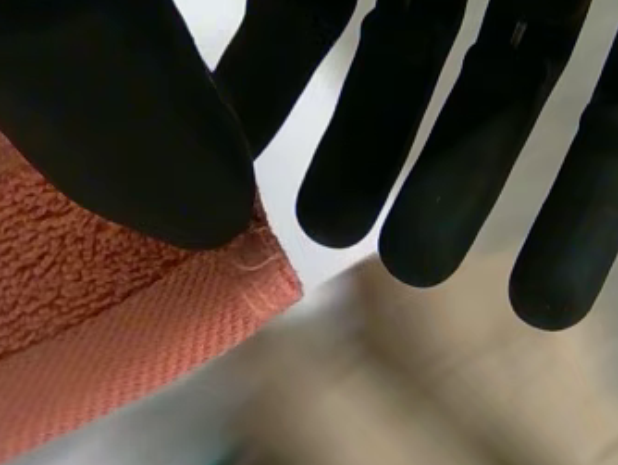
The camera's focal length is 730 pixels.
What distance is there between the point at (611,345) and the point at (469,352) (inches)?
18.0in
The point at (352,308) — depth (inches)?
It's roughly 9.2in from the lens.
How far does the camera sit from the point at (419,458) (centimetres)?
It's 20.8cm away.
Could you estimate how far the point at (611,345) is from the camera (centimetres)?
The point at (611,345) sits about 61.2cm away.
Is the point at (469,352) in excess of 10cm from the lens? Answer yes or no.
yes
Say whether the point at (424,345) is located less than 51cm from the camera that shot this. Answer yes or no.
yes
